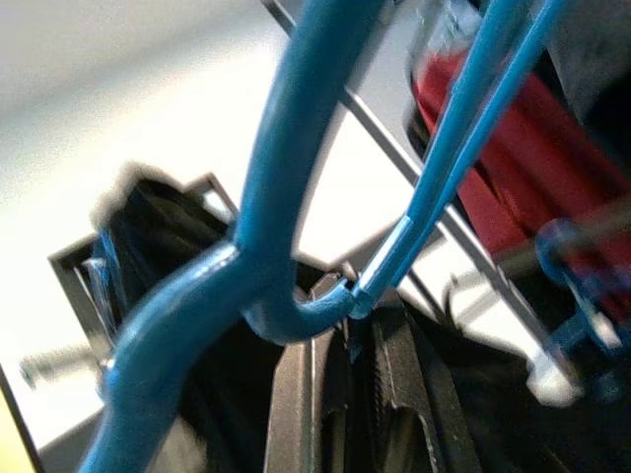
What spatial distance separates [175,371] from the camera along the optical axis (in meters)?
0.06

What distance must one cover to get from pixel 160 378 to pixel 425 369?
0.05 m

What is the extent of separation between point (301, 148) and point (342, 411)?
0.04 meters

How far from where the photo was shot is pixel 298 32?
5.9 centimetres

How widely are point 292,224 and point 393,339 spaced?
32 millimetres

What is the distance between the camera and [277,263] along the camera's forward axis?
0.06m

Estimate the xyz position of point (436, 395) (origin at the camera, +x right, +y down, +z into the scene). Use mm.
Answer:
(21, 29, 67)

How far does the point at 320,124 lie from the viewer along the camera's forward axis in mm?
61

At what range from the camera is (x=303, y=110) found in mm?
60

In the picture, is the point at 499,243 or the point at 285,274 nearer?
the point at 285,274

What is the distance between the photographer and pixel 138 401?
0.206 feet

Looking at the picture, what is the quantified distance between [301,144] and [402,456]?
54 mm

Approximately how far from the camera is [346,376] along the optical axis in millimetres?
72

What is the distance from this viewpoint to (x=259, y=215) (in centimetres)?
6.2

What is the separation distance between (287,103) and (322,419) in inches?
2.01

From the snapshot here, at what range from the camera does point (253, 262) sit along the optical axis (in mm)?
62

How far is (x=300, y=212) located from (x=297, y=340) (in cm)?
2.3

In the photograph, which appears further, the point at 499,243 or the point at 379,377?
the point at 499,243

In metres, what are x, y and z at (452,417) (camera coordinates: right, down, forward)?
(0.023, 0.031, 0.064)

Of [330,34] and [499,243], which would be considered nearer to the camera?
[330,34]

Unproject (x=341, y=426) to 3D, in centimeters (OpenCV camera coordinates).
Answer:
(0.5, 3.4, 6.6)
